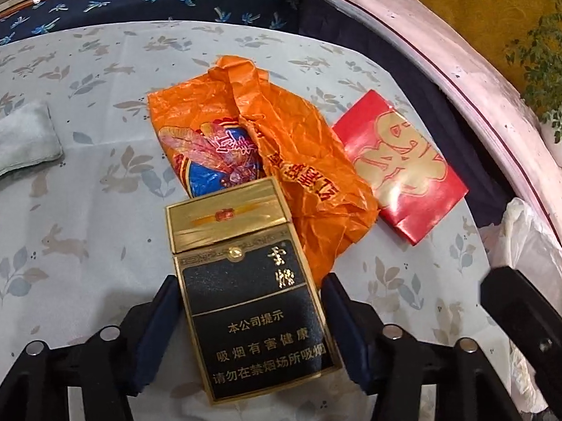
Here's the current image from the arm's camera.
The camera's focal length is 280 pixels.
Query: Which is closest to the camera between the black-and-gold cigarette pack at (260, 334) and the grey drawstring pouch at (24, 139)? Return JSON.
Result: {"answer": "black-and-gold cigarette pack"}
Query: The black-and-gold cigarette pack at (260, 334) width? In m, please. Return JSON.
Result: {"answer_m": 0.051}
